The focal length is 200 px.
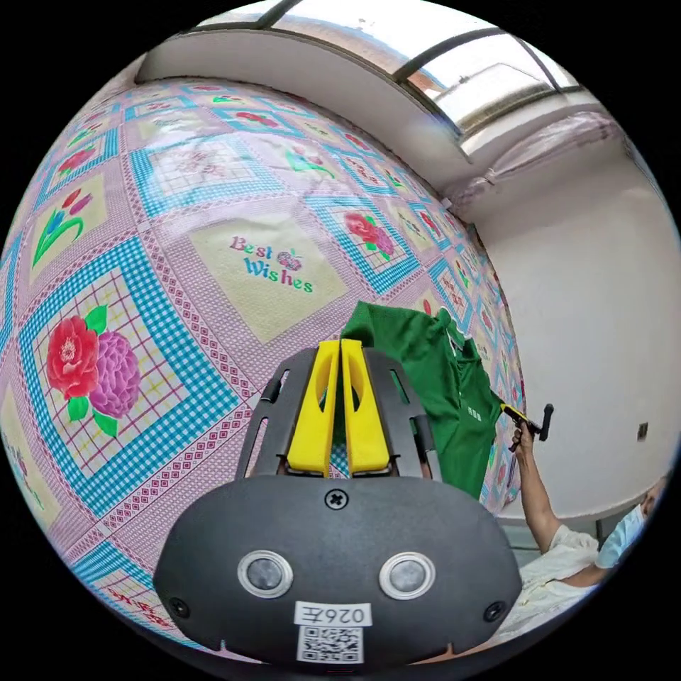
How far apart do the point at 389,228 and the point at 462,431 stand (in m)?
0.593

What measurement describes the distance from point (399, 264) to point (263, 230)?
1.094ft

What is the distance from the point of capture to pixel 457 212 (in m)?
1.274

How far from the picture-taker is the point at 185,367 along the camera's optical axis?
175 millimetres

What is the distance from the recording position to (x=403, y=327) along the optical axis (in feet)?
1.255

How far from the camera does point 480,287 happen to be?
1.003 meters

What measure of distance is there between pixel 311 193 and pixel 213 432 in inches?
18.46

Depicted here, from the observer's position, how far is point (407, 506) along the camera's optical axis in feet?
0.143

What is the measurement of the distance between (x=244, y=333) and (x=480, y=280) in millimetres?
1364

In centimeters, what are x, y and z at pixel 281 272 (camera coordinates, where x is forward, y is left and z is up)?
(27.2, 9.2, 10.9)

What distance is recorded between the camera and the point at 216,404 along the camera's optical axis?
186 mm

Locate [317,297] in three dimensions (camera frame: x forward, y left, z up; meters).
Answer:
(0.299, 0.041, 0.075)

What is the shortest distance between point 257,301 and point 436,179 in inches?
68.15

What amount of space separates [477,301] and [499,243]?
1045mm

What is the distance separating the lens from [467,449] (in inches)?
17.71

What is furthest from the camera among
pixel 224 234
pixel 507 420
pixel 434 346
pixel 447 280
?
pixel 507 420

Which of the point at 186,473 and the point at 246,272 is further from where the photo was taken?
the point at 246,272

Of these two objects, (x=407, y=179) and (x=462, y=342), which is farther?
(x=407, y=179)

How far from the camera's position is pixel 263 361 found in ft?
0.754

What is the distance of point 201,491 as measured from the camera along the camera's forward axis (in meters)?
0.146

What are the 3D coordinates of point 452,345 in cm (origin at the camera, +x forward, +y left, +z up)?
(51.2, -30.7, 0.5)

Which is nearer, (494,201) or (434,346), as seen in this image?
(434,346)

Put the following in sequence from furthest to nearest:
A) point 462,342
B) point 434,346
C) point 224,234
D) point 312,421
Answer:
point 462,342 → point 434,346 → point 224,234 → point 312,421
